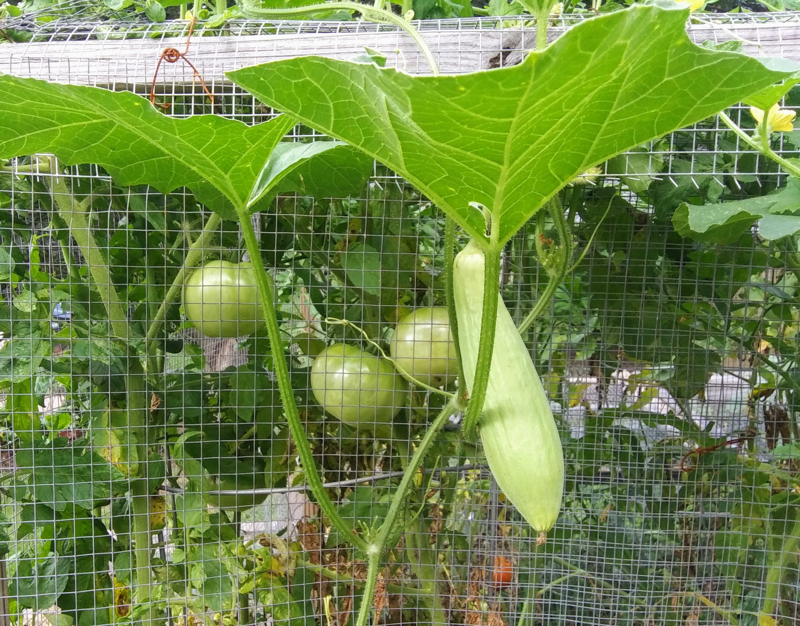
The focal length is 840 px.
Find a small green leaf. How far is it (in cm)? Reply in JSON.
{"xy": [363, 267], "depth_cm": 71.5}
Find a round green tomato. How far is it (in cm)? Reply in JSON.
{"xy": [357, 386], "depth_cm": 70.7}
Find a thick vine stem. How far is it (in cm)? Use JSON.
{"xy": [289, 389], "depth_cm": 57.8}
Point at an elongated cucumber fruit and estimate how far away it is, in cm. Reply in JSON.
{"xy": [510, 404], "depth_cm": 53.0}
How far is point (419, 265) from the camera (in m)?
0.804
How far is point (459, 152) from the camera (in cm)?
44.9
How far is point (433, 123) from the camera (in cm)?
42.9
